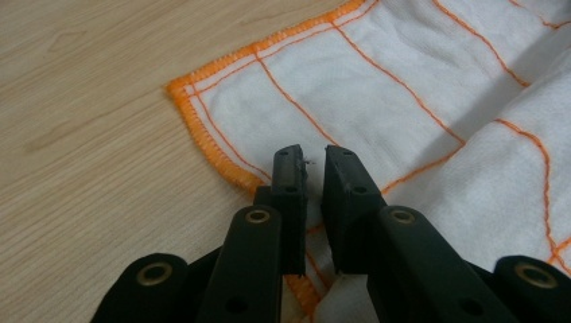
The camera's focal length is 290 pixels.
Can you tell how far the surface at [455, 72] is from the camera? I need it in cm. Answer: 13.3
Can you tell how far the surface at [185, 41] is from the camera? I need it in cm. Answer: 15.4
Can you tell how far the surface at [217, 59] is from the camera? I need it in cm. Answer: 14.5
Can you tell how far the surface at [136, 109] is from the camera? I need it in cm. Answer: 13.5
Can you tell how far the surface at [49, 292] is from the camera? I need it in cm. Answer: 10.0
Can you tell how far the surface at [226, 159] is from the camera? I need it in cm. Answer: 11.9
